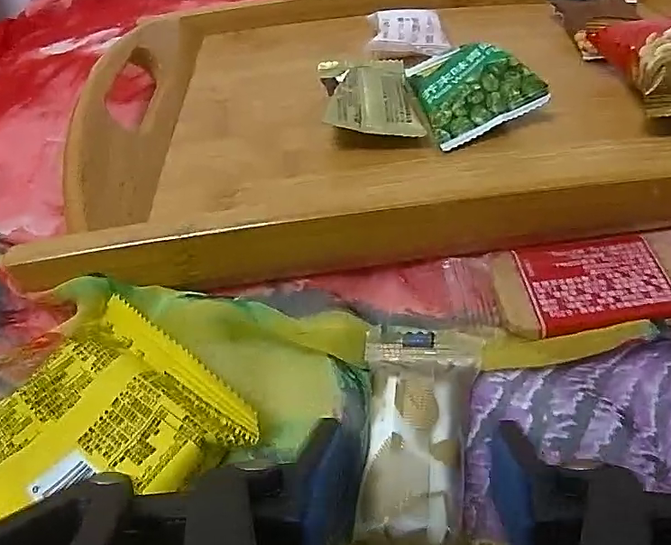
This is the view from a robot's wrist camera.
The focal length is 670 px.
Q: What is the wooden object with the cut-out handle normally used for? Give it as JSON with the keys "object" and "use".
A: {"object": "wooden tray", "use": "carrying and serving food or drinks"}
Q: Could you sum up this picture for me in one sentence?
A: Several small wrapped packets lie on and around a wooden tray with a cut-out handle, all set on a colourful patterned cloth.
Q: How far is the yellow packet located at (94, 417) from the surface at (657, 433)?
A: around 15.2 cm
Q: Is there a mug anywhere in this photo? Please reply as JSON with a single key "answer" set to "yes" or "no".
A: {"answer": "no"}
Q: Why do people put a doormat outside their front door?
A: To wipe dirt off shoes
